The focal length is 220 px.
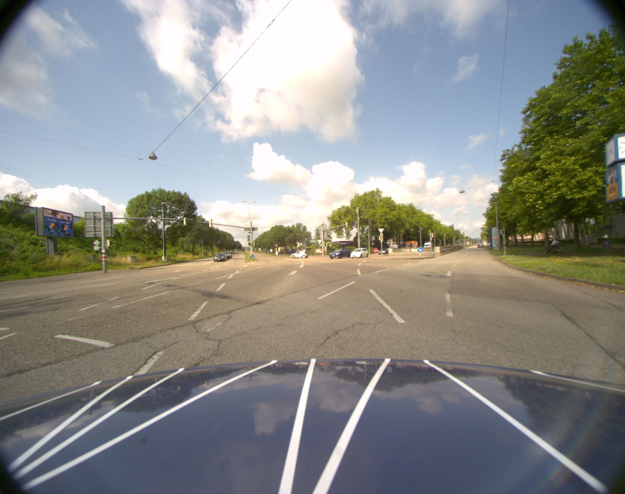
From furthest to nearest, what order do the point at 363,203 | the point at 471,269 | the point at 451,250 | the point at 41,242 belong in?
the point at 363,203 > the point at 451,250 > the point at 41,242 > the point at 471,269

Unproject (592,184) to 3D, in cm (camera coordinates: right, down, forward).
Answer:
(1731, -404, 1362)

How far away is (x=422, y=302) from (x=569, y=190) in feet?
59.5

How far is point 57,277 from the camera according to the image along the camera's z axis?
59.8 ft

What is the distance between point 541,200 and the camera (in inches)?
714

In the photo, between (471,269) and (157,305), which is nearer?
(157,305)

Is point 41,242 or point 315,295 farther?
point 41,242

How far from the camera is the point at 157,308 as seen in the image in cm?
605

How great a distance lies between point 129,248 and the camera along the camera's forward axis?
40.1 m

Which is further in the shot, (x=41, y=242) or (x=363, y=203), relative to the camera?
(x=363, y=203)

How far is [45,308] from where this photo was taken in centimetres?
668

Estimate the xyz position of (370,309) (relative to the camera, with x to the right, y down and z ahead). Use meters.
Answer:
(1.46, 1.55, 5.70)

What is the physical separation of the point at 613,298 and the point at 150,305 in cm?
1394

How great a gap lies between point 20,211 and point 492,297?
44419mm

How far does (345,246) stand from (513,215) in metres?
36.3

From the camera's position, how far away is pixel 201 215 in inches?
2407

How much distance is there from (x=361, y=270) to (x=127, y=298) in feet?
41.8

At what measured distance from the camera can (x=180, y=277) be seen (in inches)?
546

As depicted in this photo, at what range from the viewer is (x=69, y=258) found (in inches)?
870

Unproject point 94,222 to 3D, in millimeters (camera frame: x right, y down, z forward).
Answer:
(-20782, -2599, 20827)

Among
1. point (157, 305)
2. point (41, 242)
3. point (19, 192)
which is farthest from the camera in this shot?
point (19, 192)

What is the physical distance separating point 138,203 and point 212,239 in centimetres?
4109

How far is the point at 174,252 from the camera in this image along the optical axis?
56187mm
